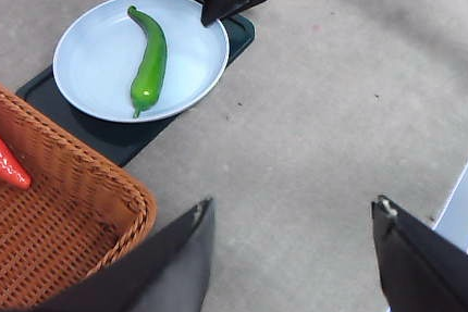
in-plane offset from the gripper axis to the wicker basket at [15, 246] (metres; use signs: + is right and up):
(-0.261, -0.206)
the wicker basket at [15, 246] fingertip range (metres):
0.437
